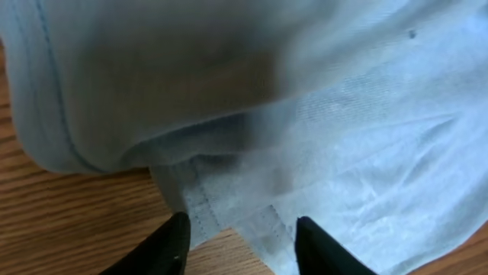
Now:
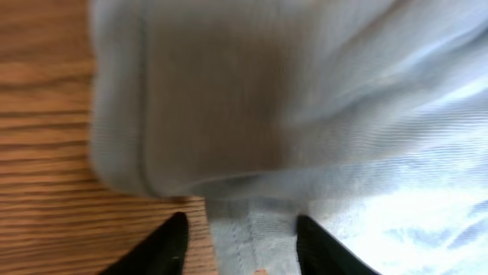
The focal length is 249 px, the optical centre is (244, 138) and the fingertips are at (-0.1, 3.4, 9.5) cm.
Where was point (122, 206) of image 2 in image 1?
[81, 193]
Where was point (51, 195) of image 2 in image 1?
[6, 193]
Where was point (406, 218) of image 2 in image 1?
[358, 158]
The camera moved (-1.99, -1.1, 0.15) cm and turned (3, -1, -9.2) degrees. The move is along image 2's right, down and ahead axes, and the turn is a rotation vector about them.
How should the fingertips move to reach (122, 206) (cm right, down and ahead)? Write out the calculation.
In image 1: (81, 193)
Lens distortion: small
Without the rotation = (81, 193) rotated by (-3, 1, 9.2) degrees = (78, 180)
Disparity in x = 78 − 122 = -44 px
Pixels from centre = 78 − 244 = -166 px
Depth = (focal length × move right − pixels from centre × move ahead) ÷ disparity = (249 × (-1.99) − (-166) × 0.15) ÷ (-44) = (-495.51 − (-24.9)) ÷ (-44) = -470.61 ÷ (-44) = 10.7 cm
Right of the camera = (x − centre x) × depth ÷ focal length = (122 − 244) × 10.7 ÷ 249 = -5.2 cm
Down from the camera = (y − centre y) × depth ÷ focal length = (206 − 138) × 10.7 ÷ 249 = 2.9 cm
Offset = (right, down, depth) − fingertips = (-5.2, 2.9, 10.7) − (-0.1, 3.4, 9.5) = (-5.1, -0.5, 1.2) cm
Is that point where the fingertips would close? no
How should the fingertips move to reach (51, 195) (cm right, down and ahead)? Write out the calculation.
In image 1: (6, 193)
Lens distortion: small
Without the rotation = (6, 193) rotated by (-3, 1, 9.2) degrees = (5, 167)
Disparity in x = 5 − 51 = -46 px
Pixels from centre = 5 − 244 = -239 px
Depth = (focal length × move right − pixels from centre × move ahead) ÷ disparity = (249 × (-1.99) − (-239) × 0.15) ÷ (-46) = (-495.51 − (-35.85)) ÷ (-46) = -459.66 ÷ (-46) = 10.0 cm
Right of the camera = (x − centre x) × depth ÷ focal length = (51 − 244) × 10.0 ÷ 249 = -7.8 cm
Down from the camera = (y − centre y) × depth ÷ focal length = (195 − 138) × 10.0 ÷ 249 = 2.3 cm
Offset = (right, down, depth) − fingertips = (-7.8, 2.3, 10.0) − (-0.1, 3.4, 9.5) = (-7.7, -1.1, 0.5) cm
Is that point where the fingertips would close? no
